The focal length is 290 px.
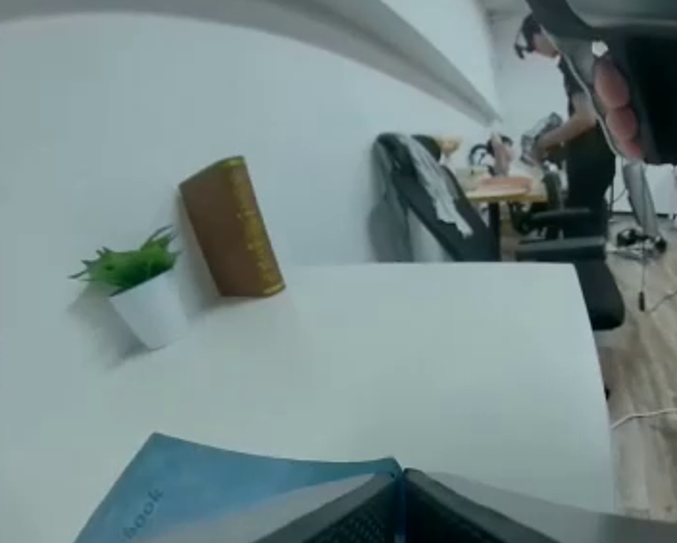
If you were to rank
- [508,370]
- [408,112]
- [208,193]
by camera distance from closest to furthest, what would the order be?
1. [508,370]
2. [208,193]
3. [408,112]

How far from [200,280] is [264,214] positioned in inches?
8.50

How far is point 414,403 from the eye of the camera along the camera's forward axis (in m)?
0.204

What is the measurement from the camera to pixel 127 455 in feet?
0.722

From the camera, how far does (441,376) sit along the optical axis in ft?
0.732

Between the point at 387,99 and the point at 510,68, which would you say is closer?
the point at 387,99

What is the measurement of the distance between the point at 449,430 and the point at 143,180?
0.578 meters

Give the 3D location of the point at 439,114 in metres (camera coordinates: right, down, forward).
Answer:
(0.586, -0.992, 1.677)

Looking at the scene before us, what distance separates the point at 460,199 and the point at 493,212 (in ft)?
1.975

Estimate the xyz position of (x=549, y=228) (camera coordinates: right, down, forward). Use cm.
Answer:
(93.2, -23.2, 112.1)

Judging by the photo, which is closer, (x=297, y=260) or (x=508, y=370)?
(x=508, y=370)

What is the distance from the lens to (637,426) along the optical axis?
619mm

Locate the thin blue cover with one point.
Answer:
(206, 497)

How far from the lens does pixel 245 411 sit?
24.5 cm

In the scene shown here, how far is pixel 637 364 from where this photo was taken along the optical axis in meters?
0.868

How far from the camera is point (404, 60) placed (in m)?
1.299

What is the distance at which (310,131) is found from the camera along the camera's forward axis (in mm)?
803

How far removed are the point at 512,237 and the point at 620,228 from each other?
1.366 meters
